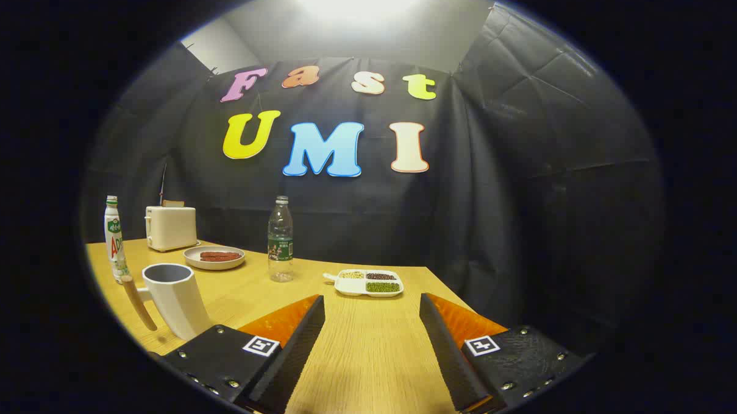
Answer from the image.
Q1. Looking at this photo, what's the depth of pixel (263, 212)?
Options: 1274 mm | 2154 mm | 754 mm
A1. 754 mm

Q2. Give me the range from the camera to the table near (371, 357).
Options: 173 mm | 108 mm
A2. 173 mm

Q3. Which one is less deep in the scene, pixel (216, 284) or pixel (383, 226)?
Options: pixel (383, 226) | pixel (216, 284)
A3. pixel (216, 284)

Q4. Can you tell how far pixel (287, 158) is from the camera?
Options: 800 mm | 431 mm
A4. 800 mm

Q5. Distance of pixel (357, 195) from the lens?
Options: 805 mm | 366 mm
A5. 805 mm

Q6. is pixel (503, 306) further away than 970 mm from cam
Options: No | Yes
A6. No

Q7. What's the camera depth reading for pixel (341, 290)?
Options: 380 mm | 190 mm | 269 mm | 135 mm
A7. 380 mm

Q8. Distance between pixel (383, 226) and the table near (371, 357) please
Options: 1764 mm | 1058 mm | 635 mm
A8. 635 mm

